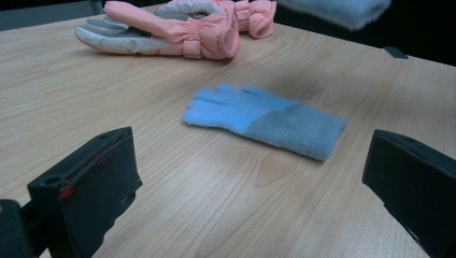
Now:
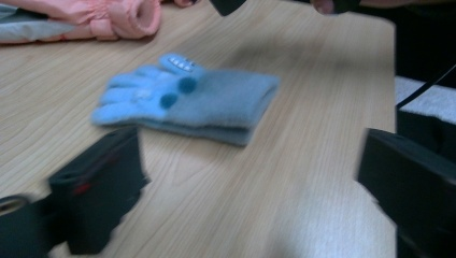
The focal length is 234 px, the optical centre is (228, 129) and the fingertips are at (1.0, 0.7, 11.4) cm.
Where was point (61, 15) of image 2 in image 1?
[162, 34]
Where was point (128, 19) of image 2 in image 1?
[217, 42]
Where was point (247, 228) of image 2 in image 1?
[331, 237]
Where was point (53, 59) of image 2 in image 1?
[148, 68]
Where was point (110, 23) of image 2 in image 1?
[199, 44]
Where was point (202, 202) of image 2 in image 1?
[285, 205]
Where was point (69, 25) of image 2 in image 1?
[166, 43]
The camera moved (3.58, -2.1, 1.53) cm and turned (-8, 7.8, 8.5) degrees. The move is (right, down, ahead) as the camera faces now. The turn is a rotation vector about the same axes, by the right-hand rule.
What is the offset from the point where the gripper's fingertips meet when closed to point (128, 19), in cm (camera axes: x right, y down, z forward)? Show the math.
Same point in image 1: (217, 42)
Lens distortion: small
Corrected for the turn = (217, 42) rotated by (8, -7.8, -8.5) degrees = (166, 6)
Parallax in x = 166 - 128 = 38 px
Pixels from centre = 166 - 228 = -62 px
Depth = (focal length × move right - pixels from centre × move ahead) / parallax = (234 × 3.58 - (-62) × 1.53) / 38 = (837.72 - (-94.86)) / 38 = 932.58 / 38 = 24.5 cm
Right of the camera = (x - centre x) × depth / focal length = (128 - 228) × 24.5 / 234 = -10.5 cm
Down from the camera = (y - centre y) × depth / focal length = (19 - 129) × 24.5 / 234 = -11.5 cm
From the fingertips = (right, down, depth) - fingertips = (-10.5, -11.5, 24.5) - (1.0, 0.7, 11.4) = (-11.5, -12.2, 13.1) cm
Would the fingertips close on that exact spot? no
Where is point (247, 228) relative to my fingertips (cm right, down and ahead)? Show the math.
Same point in image 1: (331, 237)
Lens distortion: small
Corrected for the turn = (331, 237) rotated by (8, -7.8, -8.5) degrees = (302, 183)
Parallax in x = 302 - 247 = 55 px
Pixels from centre = 302 - 228 = 74 px
Depth = (focal length × move right - pixels from centre × move ahead) / parallax = (234 × 3.58 - 74 × 1.53) / 55 = (837.72 - 113.22) / 55 = 724.5 / 55 = 13.2 cm
Right of the camera = (x - centre x) × depth / focal length = (247 - 228) × 13.2 / 234 = 1.1 cm
Down from the camera = (y - centre y) × depth / focal length = (228 - 129) × 13.2 / 234 = 5.6 cm
From the fingertips = (right, down, depth) - fingertips = (1.1, 5.6, 13.2) - (1.0, 0.7, 11.4) = (0.1, 4.9, 1.8) cm
Would the fingertips close on that exact spot? no
